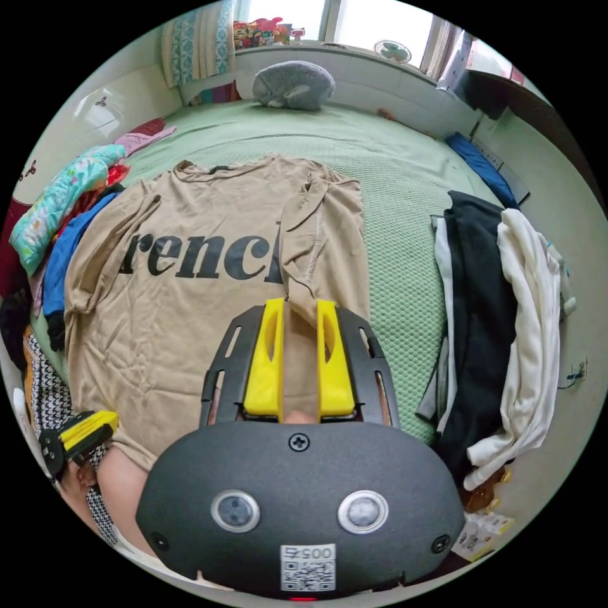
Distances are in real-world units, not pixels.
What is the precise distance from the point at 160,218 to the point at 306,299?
0.908ft

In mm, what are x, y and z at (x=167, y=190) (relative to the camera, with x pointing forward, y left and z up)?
(235, 267, 228)

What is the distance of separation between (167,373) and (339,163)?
0.44m

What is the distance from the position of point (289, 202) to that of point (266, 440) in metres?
0.27

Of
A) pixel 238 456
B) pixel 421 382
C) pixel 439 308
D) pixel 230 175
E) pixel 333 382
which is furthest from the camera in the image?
pixel 230 175

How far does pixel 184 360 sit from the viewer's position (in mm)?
157

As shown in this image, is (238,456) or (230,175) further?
(230,175)

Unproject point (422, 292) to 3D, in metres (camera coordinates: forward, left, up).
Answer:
(0.193, -0.148, 0.019)

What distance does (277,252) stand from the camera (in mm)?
202

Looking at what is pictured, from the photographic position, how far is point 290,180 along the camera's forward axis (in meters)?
0.25

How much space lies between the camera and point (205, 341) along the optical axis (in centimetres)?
16.6

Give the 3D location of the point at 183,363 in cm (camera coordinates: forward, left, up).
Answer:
(15.5, 12.8, -5.8)

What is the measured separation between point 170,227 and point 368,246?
0.945ft

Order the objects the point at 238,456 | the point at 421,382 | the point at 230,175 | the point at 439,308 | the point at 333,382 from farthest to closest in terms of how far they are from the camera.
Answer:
the point at 230,175 > the point at 439,308 > the point at 421,382 > the point at 333,382 > the point at 238,456

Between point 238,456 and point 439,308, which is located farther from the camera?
point 439,308

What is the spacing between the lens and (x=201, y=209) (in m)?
0.22

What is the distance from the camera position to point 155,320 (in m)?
0.17

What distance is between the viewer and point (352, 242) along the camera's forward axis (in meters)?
0.20

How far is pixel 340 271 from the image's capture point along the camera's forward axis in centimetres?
19.0

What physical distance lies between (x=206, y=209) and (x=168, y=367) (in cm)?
22.5

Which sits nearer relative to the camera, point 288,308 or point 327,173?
point 288,308

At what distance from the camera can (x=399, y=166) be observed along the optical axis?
1.014 feet

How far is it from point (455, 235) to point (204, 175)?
426 mm
